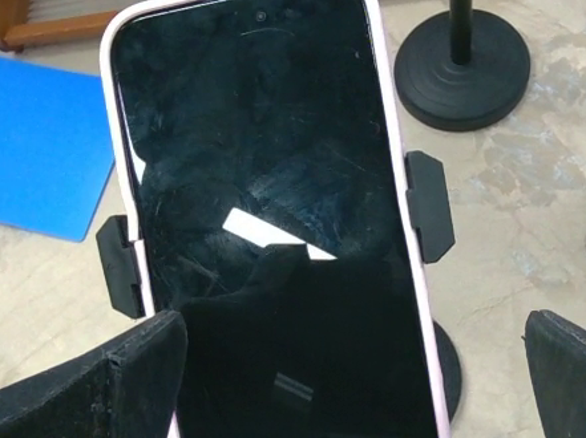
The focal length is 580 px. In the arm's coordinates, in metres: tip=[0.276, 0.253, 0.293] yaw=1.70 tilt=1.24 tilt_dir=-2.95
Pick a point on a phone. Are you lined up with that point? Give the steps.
Phone: at (246, 65)
Where the gripper would land if lowered vertically: (355, 320)
Error right in the picture ≈ -0.022 m
Error up in the picture ≈ 0.058 m
Picture right, in the arm's axes = (cos(yaw), sin(yaw)) = (cos(1.70), sin(1.70)) = (-0.129, 0.992)
Picture up, in the arm's axes = (-sin(yaw), cos(yaw)) = (-0.992, -0.129)
Move = error right * picture right + error up * picture up = -0.022 * (-0.129, 0.992) + 0.058 * (-0.992, -0.129) = (-0.055, -0.029) m
Goal = tip + move = (0.276, 0.253) + (-0.055, -0.029) = (0.221, 0.224) m
Distance to move = sqrt((-0.055)^2 + (-0.029)^2) = 0.062 m
Lined up (within 0.02 m)? 0.062 >= 0.02, so no
